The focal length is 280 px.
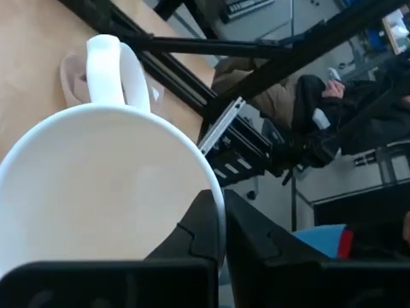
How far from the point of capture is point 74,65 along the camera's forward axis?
0.42 meters

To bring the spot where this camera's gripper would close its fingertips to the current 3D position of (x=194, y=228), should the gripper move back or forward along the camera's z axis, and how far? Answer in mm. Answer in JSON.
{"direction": "back", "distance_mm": 37}

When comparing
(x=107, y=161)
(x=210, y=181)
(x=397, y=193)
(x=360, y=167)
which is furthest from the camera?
(x=360, y=167)

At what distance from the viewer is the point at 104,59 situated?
0.11m

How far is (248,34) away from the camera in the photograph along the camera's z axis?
773 millimetres

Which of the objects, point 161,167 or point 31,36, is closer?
point 161,167

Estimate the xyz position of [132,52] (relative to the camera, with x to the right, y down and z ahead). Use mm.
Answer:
(-35, -49, 132)

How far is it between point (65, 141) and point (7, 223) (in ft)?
0.12

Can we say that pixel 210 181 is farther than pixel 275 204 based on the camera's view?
No

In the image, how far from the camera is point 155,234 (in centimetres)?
12.8

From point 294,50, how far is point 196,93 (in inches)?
9.04

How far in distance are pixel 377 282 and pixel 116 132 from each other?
0.10m

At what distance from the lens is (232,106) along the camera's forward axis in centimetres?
57.2

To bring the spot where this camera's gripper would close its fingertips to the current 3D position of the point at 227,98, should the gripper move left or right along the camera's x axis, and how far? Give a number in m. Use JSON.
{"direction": "right", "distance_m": 0.041}

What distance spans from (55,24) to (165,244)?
503 millimetres

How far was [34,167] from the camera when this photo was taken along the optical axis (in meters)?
0.10

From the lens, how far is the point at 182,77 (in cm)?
60.2

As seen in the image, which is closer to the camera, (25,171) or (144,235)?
(25,171)

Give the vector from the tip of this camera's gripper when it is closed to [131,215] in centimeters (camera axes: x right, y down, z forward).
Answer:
(-4.0, 0.9, 1.7)

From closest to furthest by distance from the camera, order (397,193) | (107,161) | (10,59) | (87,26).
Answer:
(107,161), (10,59), (87,26), (397,193)

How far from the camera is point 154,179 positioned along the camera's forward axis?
122 mm

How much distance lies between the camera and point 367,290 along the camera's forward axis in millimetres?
37

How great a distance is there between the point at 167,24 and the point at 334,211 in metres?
2.36

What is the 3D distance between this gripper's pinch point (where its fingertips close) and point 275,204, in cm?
226.3

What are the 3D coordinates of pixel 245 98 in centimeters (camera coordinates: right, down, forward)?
(8.2, -11.2, 56.6)

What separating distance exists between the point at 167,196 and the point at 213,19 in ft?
2.18

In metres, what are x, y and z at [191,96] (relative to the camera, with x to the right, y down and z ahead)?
(-0.029, -0.125, 0.602)
